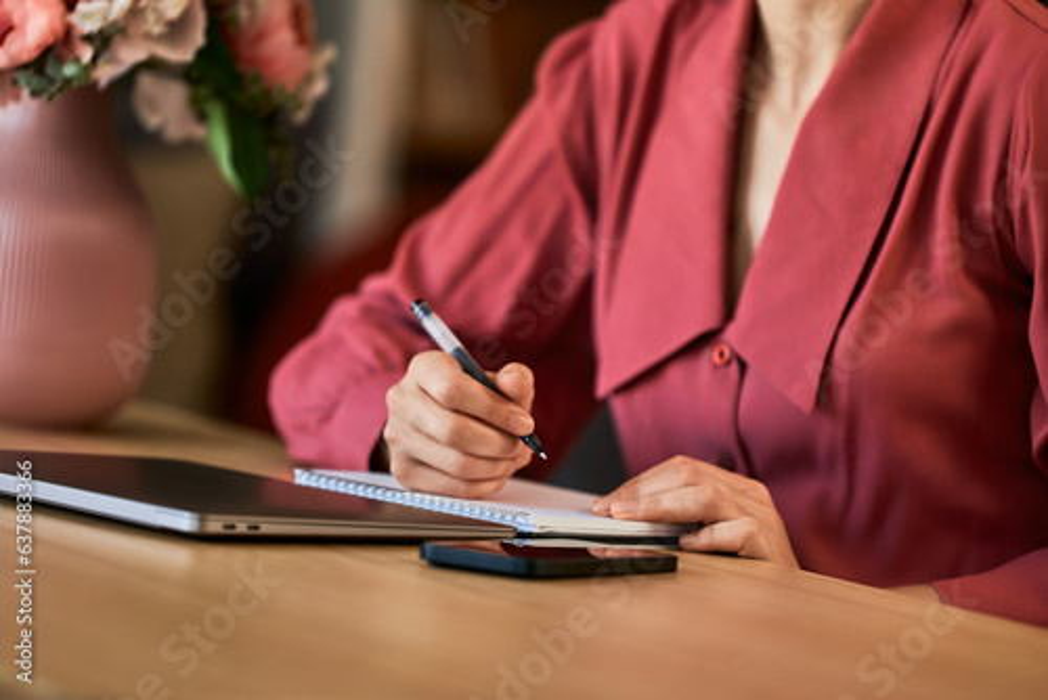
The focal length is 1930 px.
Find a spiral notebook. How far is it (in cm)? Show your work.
Pixel: (501, 508)
Edges: (296, 474), (690, 529)
Size in the image = √((690 - 296)² + (529 - 474)²) = 398 px
Actual size ≈ 24.2 cm
Distance from the camera = focal length × actual size / size in the image = 1930 × 24.2 / 398 = 117.4 cm
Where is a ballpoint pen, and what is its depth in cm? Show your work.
Pixel: (464, 359)
Edges: (416, 300), (546, 457)
Size in the image = √((546 - 416)² + (457 - 300)²) = 204 px
Actual size ≈ 13.4 cm
Distance from the camera = focal length × actual size / size in the image = 1930 × 13.4 / 204 = 126.8 cm
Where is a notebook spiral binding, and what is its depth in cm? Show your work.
Pixel: (418, 499)
Edges: (296, 476), (531, 522)
Size in the image = √((531 - 296)² + (522 - 476)²) = 239 px
Actual size ≈ 13.9 cm
Distance from the camera = focal length × actual size / size in the image = 1930 × 13.9 / 239 = 112.2 cm
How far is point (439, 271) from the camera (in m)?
1.612
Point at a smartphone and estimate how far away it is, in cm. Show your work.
Pixel: (548, 560)
Edges: (422, 554), (675, 564)
Size in the image = √((675 - 422)² + (564 - 554)²) = 253 px
Actual size ≈ 13.4 cm
Distance from the camera = focal length × actual size / size in the image = 1930 × 13.4 / 253 = 102.2 cm
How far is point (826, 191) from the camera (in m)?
1.376
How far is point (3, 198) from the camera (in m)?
1.488
